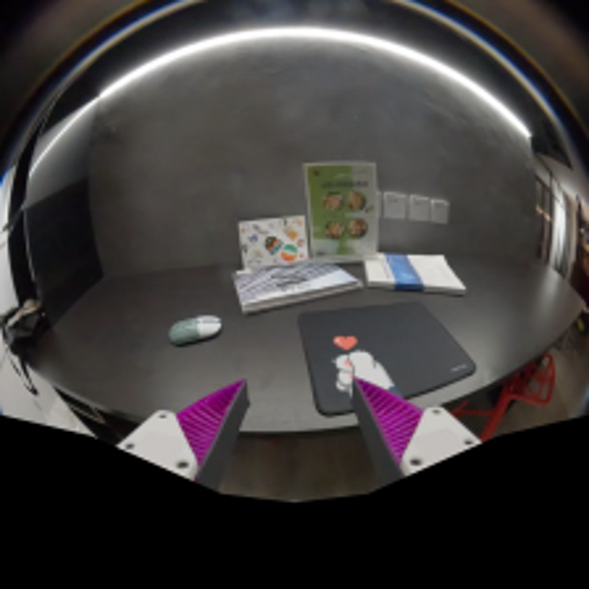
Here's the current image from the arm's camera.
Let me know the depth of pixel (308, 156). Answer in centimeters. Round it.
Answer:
63 cm.
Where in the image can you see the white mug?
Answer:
Can't see any white mug.
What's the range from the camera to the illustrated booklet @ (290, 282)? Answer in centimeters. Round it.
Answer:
59 cm.
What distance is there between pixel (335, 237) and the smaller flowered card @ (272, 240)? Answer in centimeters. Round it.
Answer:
20 cm.
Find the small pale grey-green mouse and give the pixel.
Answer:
(195, 329)
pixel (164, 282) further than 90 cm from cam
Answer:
No.
